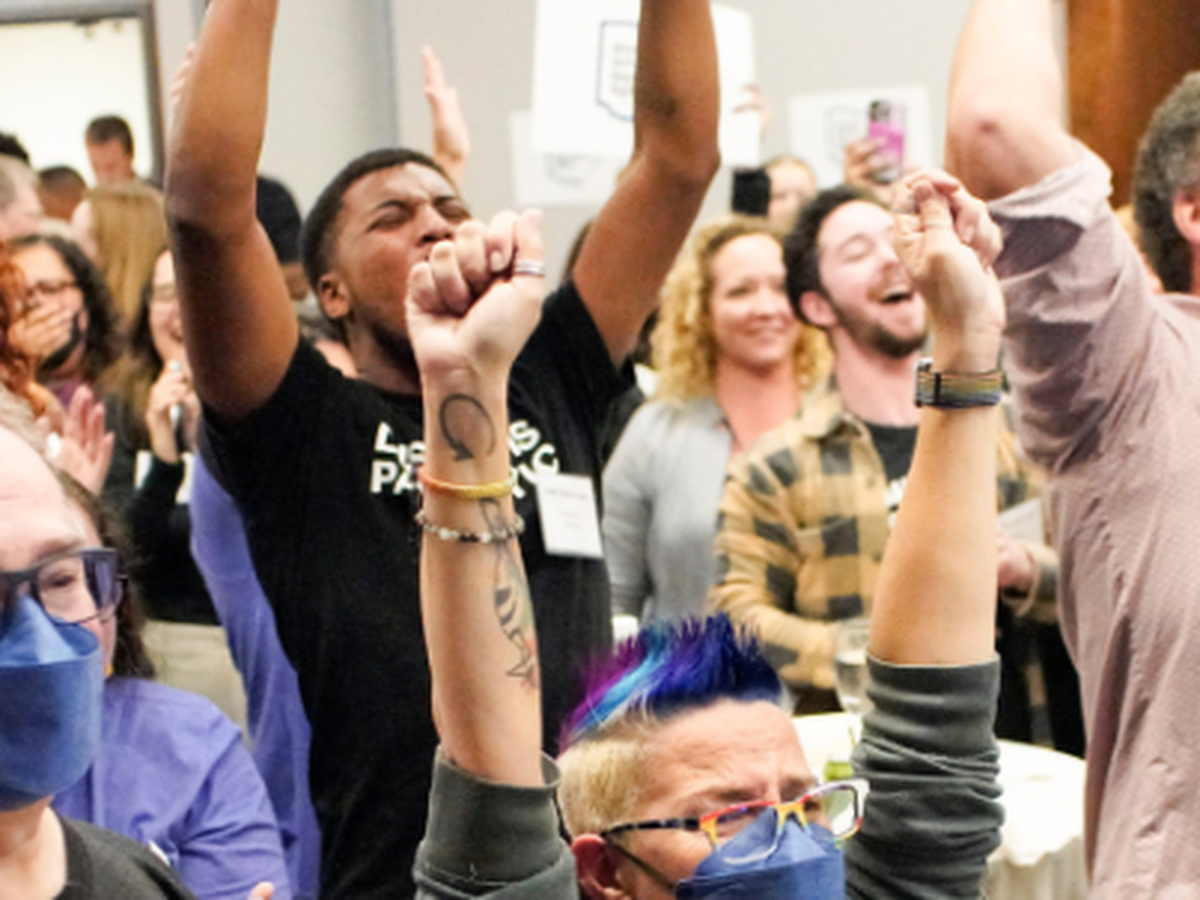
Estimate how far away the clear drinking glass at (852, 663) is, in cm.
370.6
